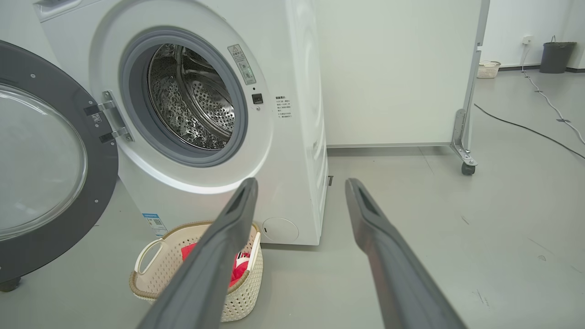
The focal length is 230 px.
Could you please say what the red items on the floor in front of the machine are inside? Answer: The red items are in the light-coloured basket.
Need depth of the basket at (x=151, y=278) from the camera. Use inches. Answer: 20.5
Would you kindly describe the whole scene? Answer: A white front-loading washing machine stands on a pale grey floor with its round door open, and a light-coloured basket holding red items sits in front of it. A white panel on a wheeled stand is behind it, with a dark bin and cables further back on the right. Two grey gripper fingers reach into view from the bottom.
Using depth, how far is the door at (x=41, y=159) from the spot at (x=513, y=65)? Use inches. Answer: 142.0
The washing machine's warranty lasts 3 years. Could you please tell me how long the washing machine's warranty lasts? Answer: 3 years
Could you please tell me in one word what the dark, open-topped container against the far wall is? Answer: Bin
